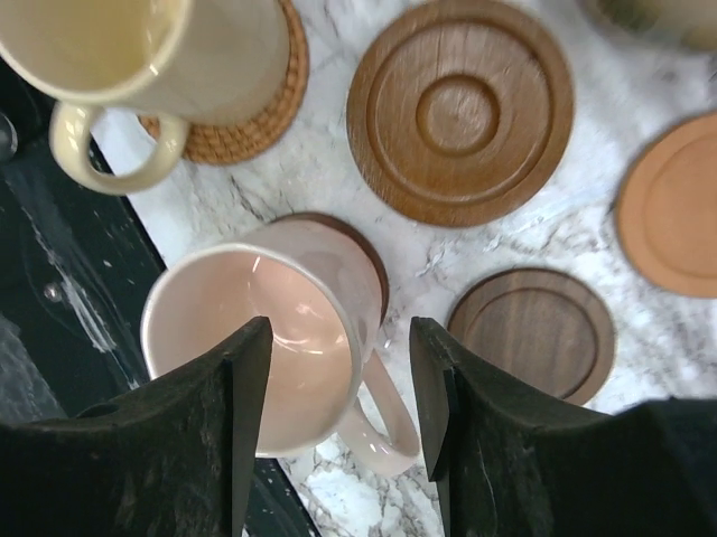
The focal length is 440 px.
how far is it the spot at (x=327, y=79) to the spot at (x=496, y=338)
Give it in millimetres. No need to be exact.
166
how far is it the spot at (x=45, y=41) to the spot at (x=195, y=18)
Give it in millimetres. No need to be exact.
68
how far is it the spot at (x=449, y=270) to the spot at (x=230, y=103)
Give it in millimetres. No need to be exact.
141
